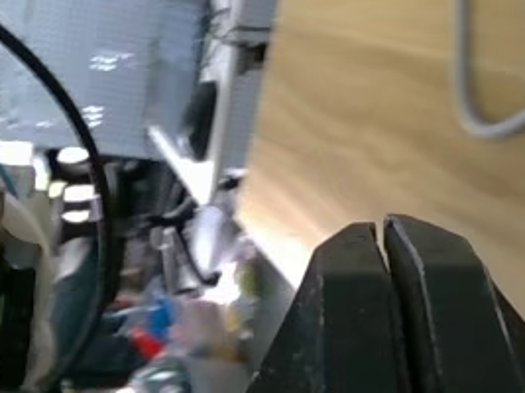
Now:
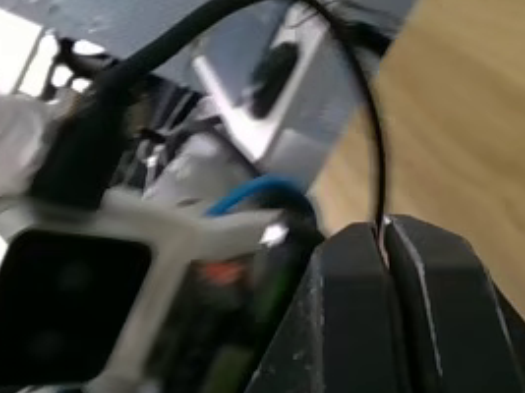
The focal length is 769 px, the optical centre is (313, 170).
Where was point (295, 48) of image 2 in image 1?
[213, 84]
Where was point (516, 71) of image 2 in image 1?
[355, 31]
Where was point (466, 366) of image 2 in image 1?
on the gripper
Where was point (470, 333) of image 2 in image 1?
on the gripper
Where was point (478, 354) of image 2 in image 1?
on the gripper
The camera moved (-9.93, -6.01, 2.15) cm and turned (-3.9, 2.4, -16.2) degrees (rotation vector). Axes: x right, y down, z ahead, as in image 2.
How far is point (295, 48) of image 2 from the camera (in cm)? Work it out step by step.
Match in image 1: (213, 84)
Lens distortion: small
With the camera's turn undone = (213, 84) rotated by (3.9, -2.4, 16.2) degrees = (215, 1)
Shift in x = 215 − 295 = -80 px
Pixels from centre = 215 − 313 = -98 px
Depth = (focal length × move right − pixels from centre × move ahead) ÷ shift = (769 × (-9.93) − (-98) × 2.15) ÷ (-80) = (-7636.17 − (-210.7)) ÷ (-80) = -7425.47 ÷ (-80) = 92.8 cm
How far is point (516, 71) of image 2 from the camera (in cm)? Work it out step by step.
Match in image 1: (355, 31)
Lens distortion: small
With the camera's turn undone = (355, 31) rotated by (3.9, -2.4, 16.2) degrees = (368, -10)
Shift in x = 368 − 516 = -148 px
Pixels from centre = 368 − 313 = 55 px
Depth = (focal length × move right − pixels from centre × move ahead) ÷ shift = (769 × (-9.93) − 55 × 2.15) ÷ (-148) = (-7636.17 − 118.25) ÷ (-148) = -7754.42 ÷ (-148) = 52.4 cm
